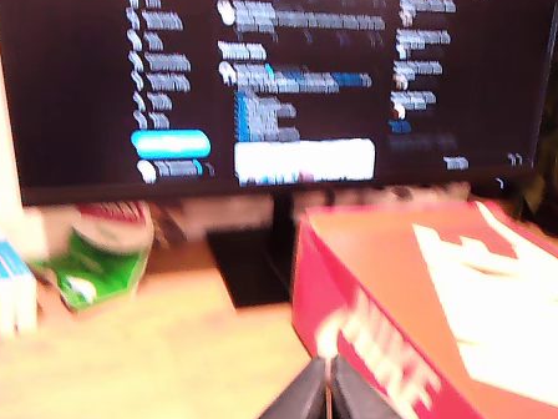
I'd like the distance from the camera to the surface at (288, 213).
65.2 centimeters
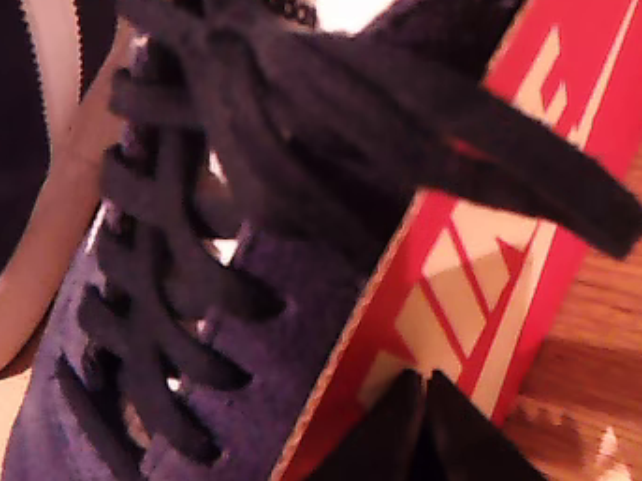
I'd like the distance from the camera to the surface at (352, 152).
11.6 centimeters
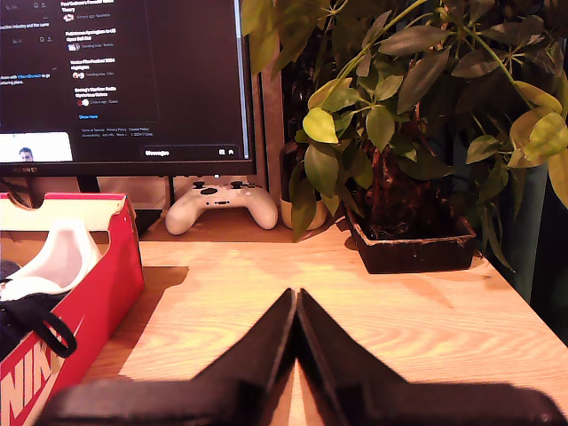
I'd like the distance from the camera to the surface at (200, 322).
38.9 centimeters
